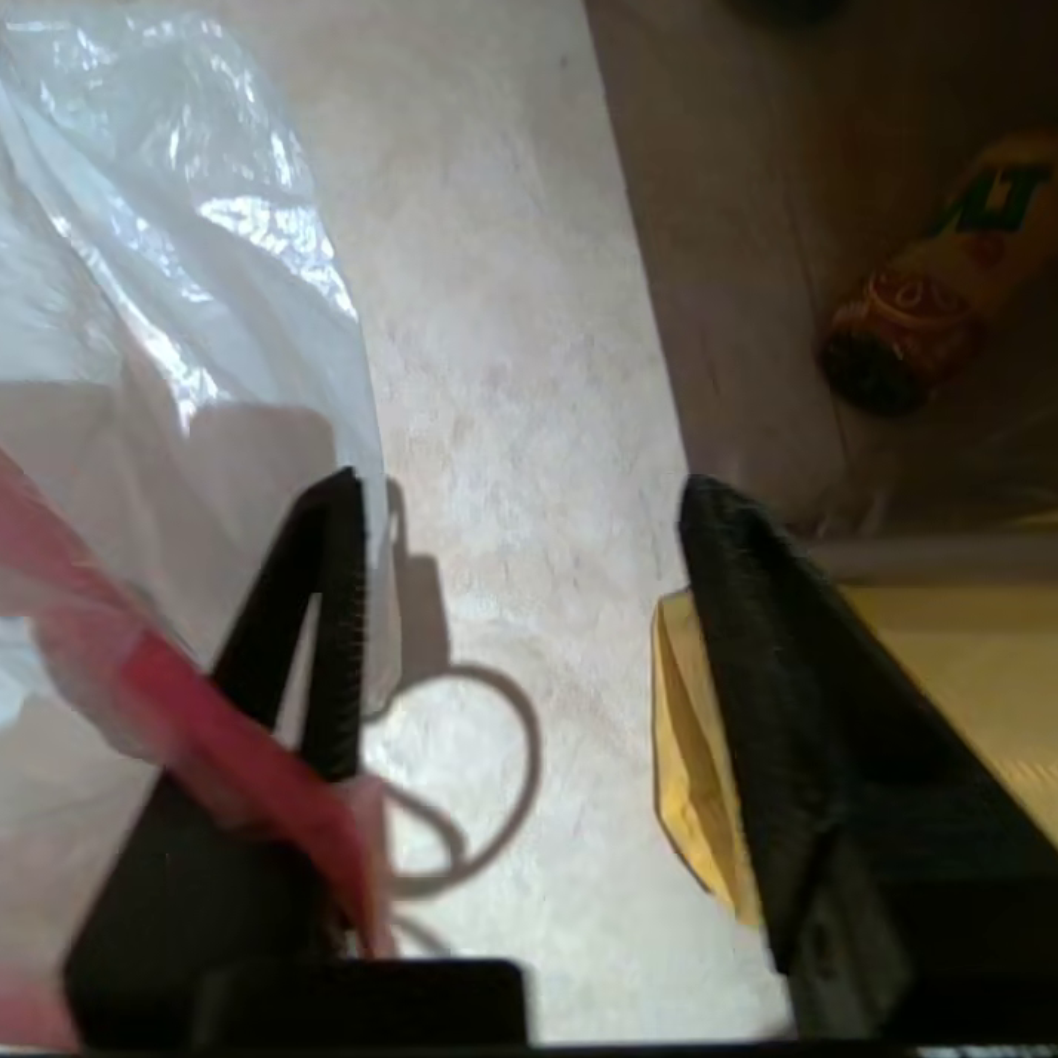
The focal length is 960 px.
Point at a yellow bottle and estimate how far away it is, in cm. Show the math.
Position in the image: (962, 254)
Edge pixels: (938, 213), (1018, 289)
Span in the image = sqrt((1018 - 938)^2 + (289 - 213)^2) = 110 px
Physical span: about 5.3 cm
Depth = focal length * physical span / span in the image = 960 * 5.3 / 110 = 46.3 cm
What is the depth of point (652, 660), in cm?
45.7
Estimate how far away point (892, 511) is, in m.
0.485
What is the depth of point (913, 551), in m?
0.344
